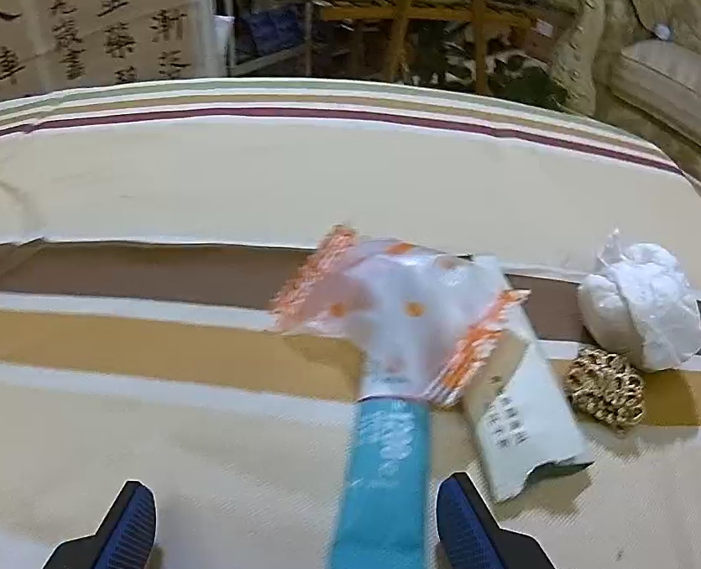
Q1. Depth of pixel (232, 374) from the viewer, in m? Answer in JSON.
A1. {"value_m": 0.149}

Q2. Estimate how far pixel (638, 475) lies from pixel (87, 472) in the physical scene. (in m) Answer in JSON.
A2. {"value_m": 0.162}

Q3. Check: pixel (442, 282) nearer than 0.07 metres to camera? Answer in JSON.
A3. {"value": false}

Q4. Is the distance from the camera to pixel (41, 103) greater than the distance to pixel (638, 475)? Answer in JSON.
A4. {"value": true}

Q5. Checking: how far is pixel (290, 227) from my camera right now, in m? Answer in JSON.
A5. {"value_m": 0.201}

